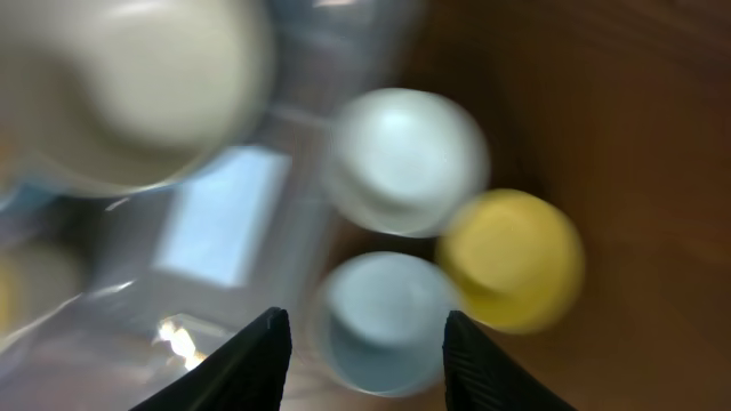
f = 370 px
Grasp planning: width of the yellow plastic cup at (508, 250), in inches? Leave out the unit.
5.3
